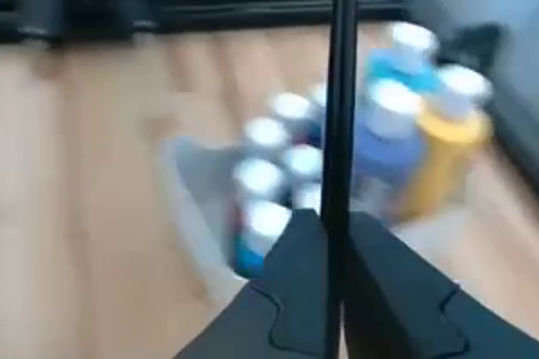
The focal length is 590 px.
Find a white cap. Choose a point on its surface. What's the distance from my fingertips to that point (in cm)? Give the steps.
Where the fingertips would meet: at (344, 274), depth ≈ 10.9 cm
White cap: at (393, 101), depth ≈ 32.7 cm
Forward = object depth - fingertip depth = 32.7 - 10.9 = 21.8 cm
Right of the fingertips ≈ 4.9 cm
Down from the fingertips ≈ -5.9 cm
Total distance = √(forward² + right² + down²) = √(21.8² + 4.9² + (-5.9)²) = 23.1 cm
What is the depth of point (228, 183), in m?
0.453
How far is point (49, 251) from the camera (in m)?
0.428
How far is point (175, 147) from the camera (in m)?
0.415
